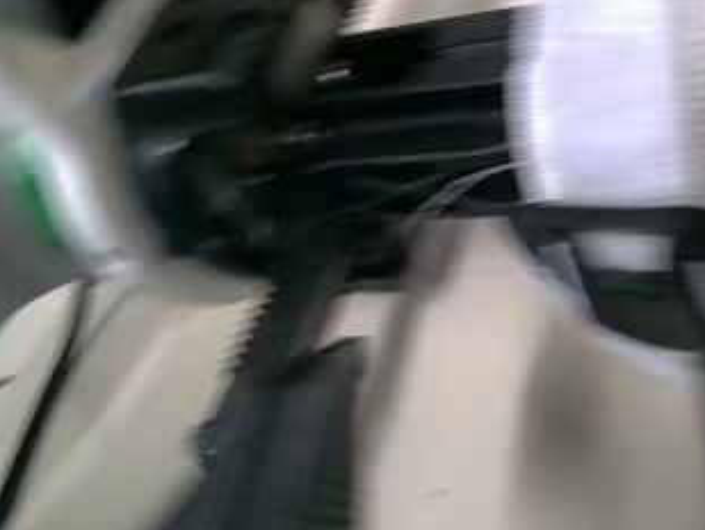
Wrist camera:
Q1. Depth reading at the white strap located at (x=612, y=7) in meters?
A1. 0.089 m.

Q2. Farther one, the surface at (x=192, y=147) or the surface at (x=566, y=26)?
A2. The surface at (x=192, y=147).

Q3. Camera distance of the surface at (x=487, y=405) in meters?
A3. 0.178 m.

